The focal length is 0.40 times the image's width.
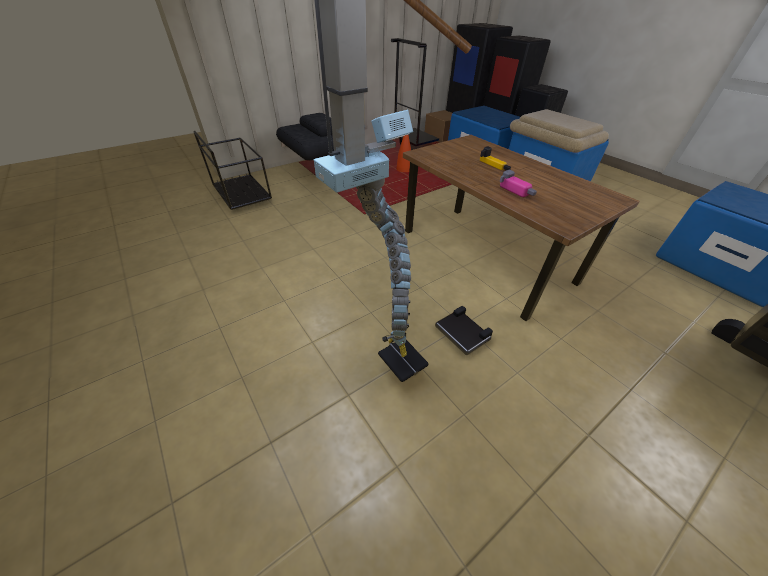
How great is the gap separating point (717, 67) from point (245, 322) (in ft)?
17.89

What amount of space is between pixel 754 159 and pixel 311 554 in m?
5.46

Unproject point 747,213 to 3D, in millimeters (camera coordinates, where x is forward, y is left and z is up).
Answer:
(2544, -2830, 580)

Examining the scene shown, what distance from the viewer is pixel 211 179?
3915 mm

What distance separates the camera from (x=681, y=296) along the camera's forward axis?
273.3 cm

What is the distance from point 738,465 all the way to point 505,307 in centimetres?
150.0

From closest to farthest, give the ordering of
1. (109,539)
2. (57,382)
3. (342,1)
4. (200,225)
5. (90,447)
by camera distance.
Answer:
(342,1), (109,539), (90,447), (57,382), (200,225)

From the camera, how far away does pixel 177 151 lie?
4820 mm

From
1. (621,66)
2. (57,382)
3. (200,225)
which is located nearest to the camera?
(57,382)

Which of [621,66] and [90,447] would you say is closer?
[90,447]

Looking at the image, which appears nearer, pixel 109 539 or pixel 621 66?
pixel 109 539

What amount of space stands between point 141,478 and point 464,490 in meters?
1.65

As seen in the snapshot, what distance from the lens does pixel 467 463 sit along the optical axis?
5.749 ft

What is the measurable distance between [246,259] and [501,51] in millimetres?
4449

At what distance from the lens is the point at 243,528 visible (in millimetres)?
1528

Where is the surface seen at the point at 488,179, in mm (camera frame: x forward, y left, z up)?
(2472, -790, 821)

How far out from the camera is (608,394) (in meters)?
2.06

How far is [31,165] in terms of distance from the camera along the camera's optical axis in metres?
4.38

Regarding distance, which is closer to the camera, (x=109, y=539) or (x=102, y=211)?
(x=109, y=539)

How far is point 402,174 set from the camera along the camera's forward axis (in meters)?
4.35

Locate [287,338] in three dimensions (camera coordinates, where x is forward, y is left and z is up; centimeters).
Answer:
(234.2, 69.2, -36.2)

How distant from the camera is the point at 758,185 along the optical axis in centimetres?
359.3

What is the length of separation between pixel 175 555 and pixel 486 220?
3509 mm
